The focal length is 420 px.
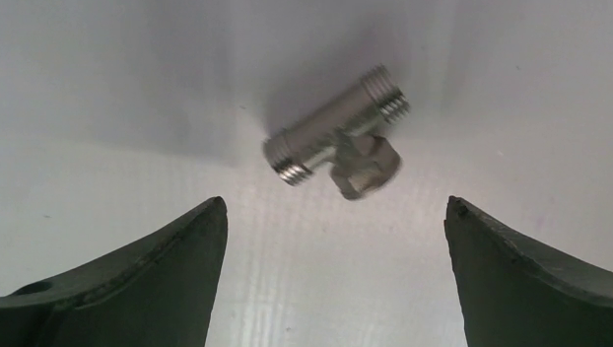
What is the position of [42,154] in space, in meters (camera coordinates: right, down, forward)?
(-0.096, -0.007, 0.162)

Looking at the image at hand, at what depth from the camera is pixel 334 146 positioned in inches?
6.06

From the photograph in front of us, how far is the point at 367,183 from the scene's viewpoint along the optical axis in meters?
0.160

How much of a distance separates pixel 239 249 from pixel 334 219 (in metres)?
0.043

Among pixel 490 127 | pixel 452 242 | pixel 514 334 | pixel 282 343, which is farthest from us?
pixel 282 343

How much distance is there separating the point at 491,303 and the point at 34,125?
15.9cm

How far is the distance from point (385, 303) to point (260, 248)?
68mm

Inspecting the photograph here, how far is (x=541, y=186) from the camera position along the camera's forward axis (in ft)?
0.581

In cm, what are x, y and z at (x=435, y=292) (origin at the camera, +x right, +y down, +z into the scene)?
(6.3, 5.8, 20.3)

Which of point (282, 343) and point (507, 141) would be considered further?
point (282, 343)

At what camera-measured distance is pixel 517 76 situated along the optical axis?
15.3cm

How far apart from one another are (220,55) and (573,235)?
0.176 m

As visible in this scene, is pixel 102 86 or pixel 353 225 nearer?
pixel 102 86

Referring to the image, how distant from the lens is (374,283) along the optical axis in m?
0.199

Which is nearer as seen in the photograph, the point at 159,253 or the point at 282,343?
the point at 159,253

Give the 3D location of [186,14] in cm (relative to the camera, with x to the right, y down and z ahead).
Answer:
(-3.9, -5.2, 14.0)

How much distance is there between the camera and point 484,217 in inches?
4.58

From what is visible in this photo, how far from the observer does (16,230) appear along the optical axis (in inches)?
6.95

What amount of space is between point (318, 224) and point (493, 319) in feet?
0.299

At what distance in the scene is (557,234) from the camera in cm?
19.0

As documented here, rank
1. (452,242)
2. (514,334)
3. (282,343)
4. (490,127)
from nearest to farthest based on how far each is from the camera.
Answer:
(514,334)
(452,242)
(490,127)
(282,343)

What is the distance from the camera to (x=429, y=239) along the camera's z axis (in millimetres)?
188

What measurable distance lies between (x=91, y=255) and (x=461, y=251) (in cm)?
14.8
